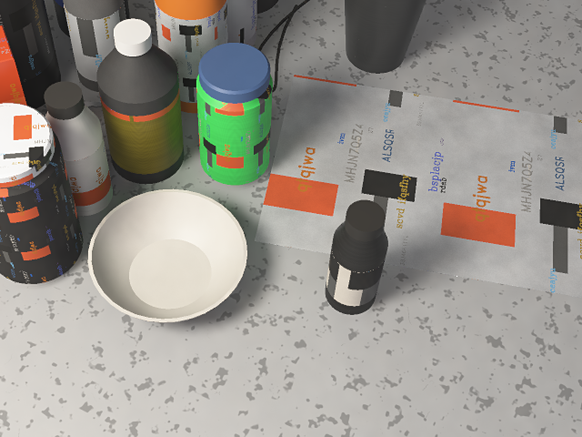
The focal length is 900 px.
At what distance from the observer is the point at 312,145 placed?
870 millimetres

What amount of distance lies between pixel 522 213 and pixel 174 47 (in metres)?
0.355

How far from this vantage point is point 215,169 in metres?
0.818

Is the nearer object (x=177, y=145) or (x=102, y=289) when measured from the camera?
(x=102, y=289)

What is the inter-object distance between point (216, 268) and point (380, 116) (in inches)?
9.52

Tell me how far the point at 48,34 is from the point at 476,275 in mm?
453

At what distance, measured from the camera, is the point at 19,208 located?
0.673 meters

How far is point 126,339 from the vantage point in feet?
2.428

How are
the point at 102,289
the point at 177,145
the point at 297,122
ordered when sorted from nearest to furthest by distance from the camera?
the point at 102,289
the point at 177,145
the point at 297,122

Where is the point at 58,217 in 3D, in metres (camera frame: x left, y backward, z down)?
(0.184, -0.711, -0.001)

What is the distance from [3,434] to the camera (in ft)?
2.256

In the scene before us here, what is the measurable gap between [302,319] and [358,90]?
10.70 inches

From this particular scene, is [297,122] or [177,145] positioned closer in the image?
[177,145]

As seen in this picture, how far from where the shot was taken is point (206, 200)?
0.781 metres

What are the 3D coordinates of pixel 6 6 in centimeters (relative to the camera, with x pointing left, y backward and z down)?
(24.5, -77.2, -18.2)

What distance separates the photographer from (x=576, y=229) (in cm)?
82.7

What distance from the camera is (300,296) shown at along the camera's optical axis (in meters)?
0.772

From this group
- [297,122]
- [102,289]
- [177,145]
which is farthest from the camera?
[297,122]

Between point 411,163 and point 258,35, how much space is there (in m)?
0.226

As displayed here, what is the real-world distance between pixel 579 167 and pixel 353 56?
250 millimetres

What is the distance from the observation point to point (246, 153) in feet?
2.610

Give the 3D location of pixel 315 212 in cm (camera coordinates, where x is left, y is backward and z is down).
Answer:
(-2.2, -82.4, -0.5)
